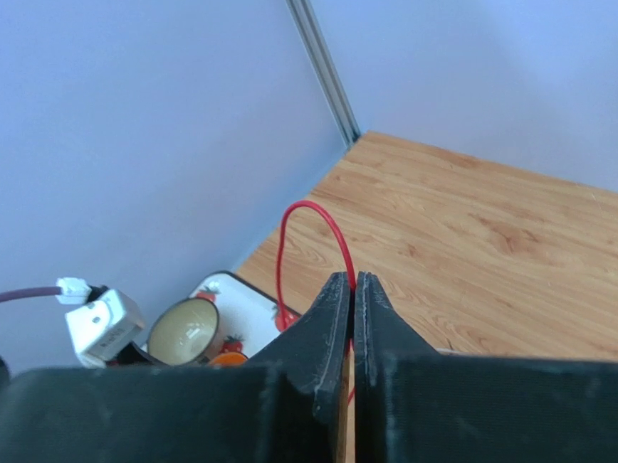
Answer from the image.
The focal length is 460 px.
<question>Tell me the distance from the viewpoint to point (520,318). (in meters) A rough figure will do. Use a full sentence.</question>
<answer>From the viewpoint of this photo, point (520,318) is 0.62 meters away.</answer>
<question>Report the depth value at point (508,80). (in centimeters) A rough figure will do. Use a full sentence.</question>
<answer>From where the picture was taken, point (508,80) is about 68 centimeters away.</answer>
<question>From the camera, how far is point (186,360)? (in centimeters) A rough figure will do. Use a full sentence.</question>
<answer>From the viewpoint of this photo, point (186,360) is 78 centimeters away.</answer>
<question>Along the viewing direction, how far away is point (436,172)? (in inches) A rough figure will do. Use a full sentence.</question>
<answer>Point (436,172) is at a depth of 34 inches.</answer>
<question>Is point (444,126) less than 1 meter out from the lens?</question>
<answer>Yes</answer>
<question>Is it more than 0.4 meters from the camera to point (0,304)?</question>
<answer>Yes</answer>
